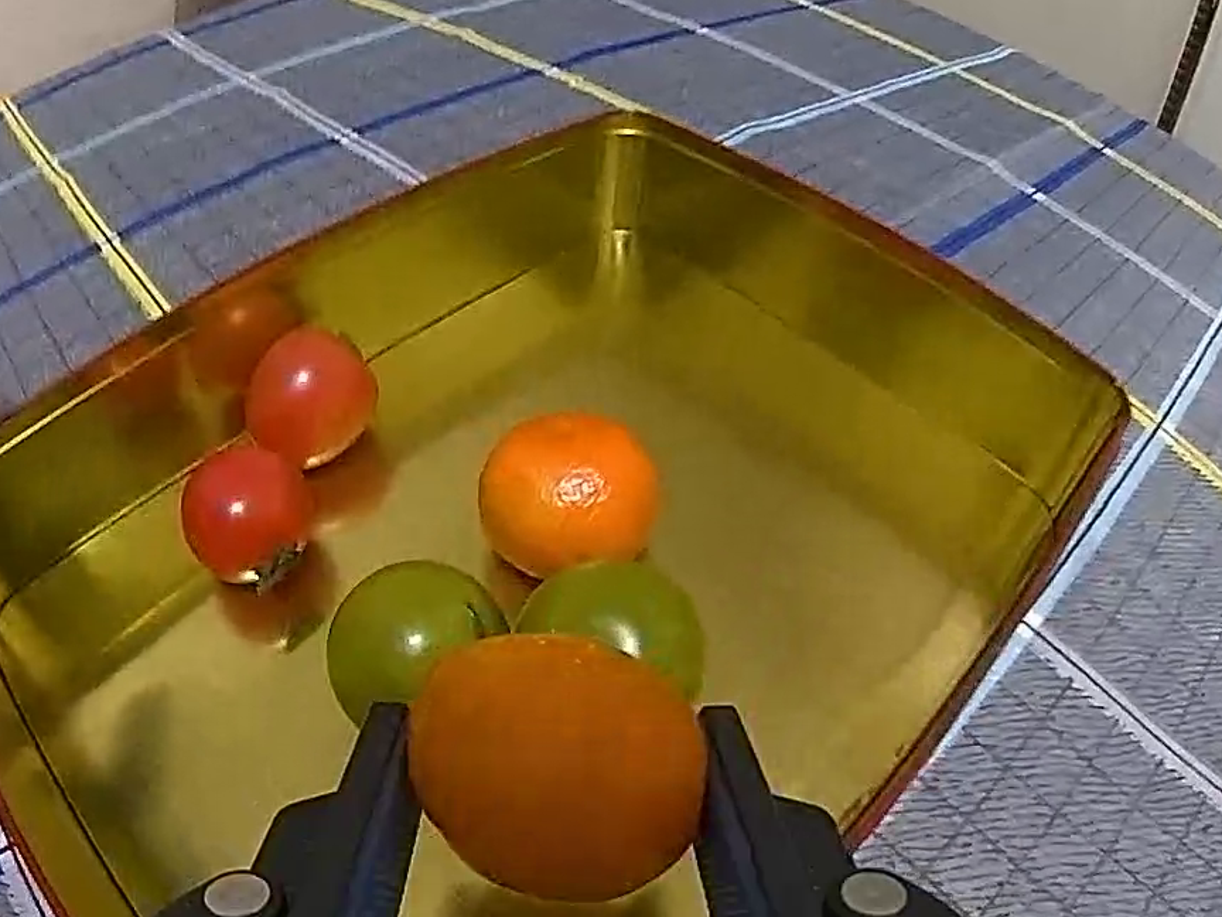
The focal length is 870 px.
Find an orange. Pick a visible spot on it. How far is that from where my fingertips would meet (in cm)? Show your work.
Where the fingertips would meet: at (556, 747), depth ≈ 12.9 cm
Orange: at (552, 757), depth ≈ 9.5 cm
Forward = object depth − fingertip depth = 9.5 − 12.9 = -3.4 cm
Right of the fingertips ≈ -0.1 cm
Down from the fingertips ≈ -0.8 cm
Distance = √(forward² + right² + down²) = √((-3.4)² + (-0.1)² + (-0.8)²) = 3.5 cm
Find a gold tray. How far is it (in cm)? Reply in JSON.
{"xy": [881, 457], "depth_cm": 22.5}
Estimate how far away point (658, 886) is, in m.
0.156
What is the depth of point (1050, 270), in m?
0.289
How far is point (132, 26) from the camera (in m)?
1.306
